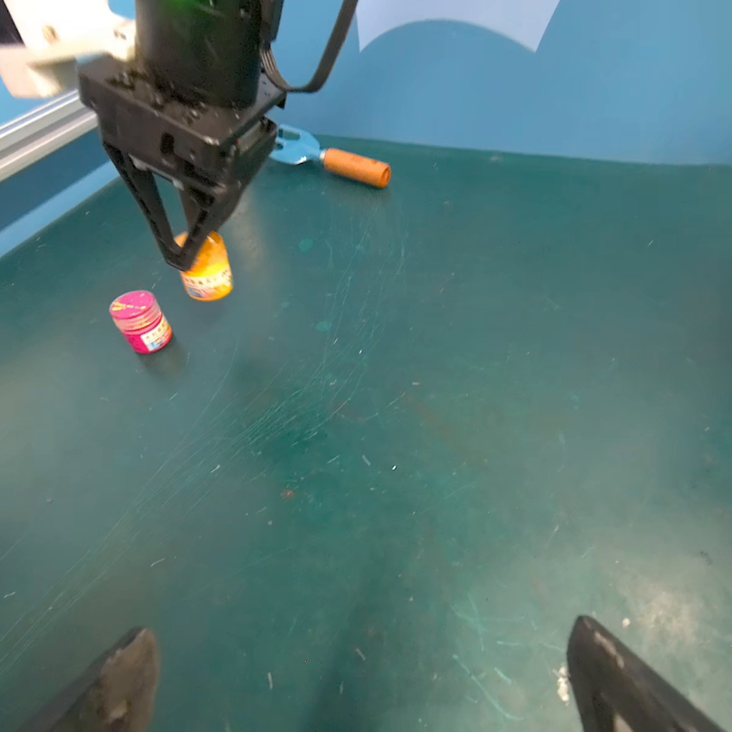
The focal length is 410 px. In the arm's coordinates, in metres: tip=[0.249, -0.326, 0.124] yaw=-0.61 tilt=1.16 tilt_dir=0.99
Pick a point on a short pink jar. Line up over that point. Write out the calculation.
Short pink jar: at (139, 319)
Going straight down, the gripper lands at: (378, 694)
Error right in the picture ≈ -0.166 m
Error up in the picture ≈ 0.211 m
Picture right, in the arm's axes = (cos(yaw), sin(yaw)) = (cos(-0.61), sin(-0.61)) = (0.820, -0.573)
Picture up, in the arm's axes = (-sin(yaw), cos(yaw)) = (0.573, 0.820)
Move = error right × picture right + error up × picture up = -0.166 × (0.820, -0.573) + 0.211 × (0.573, 0.820) = (-0.015, 0.268) m
Goal = tip + move = (0.249, -0.326) + (-0.015, 0.268) = (0.234, -0.058) m
Distance to move = √((-0.015)² + 0.268²) = 0.268 m
Lined up before moving (within 0.02 m)? 0.268 ≥ 0.02, so no
